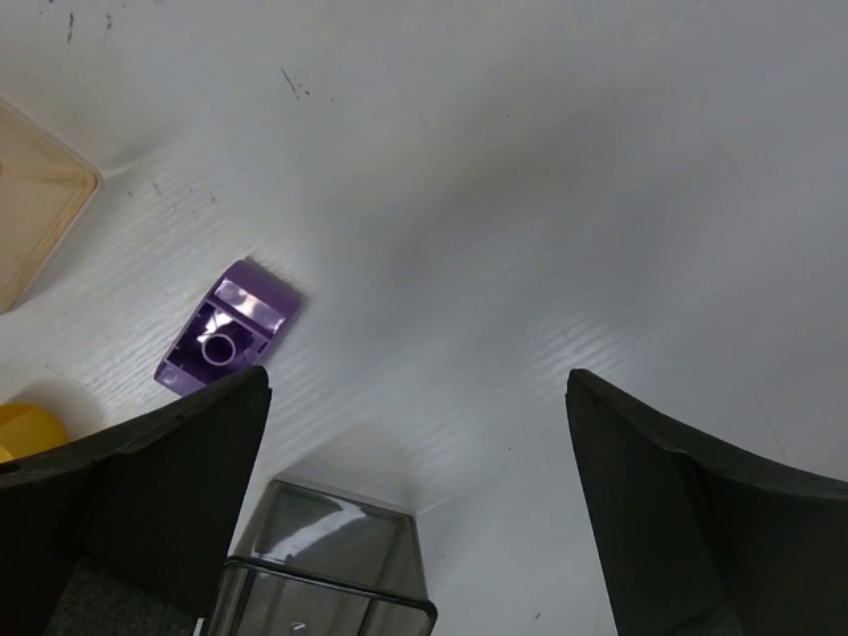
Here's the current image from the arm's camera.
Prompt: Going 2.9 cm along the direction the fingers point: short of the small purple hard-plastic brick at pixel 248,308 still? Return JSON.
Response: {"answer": true}

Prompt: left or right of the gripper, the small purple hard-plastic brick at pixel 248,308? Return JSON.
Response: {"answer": "left"}

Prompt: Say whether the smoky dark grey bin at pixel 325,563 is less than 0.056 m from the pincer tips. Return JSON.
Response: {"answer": false}

